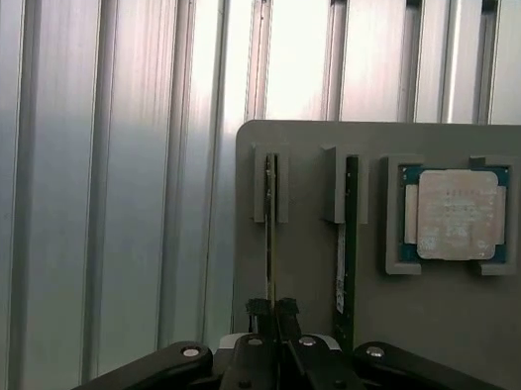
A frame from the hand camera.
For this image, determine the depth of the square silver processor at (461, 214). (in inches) Estimated at 7.3 in.
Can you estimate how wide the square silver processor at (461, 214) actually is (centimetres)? 4.2 cm, roughly.
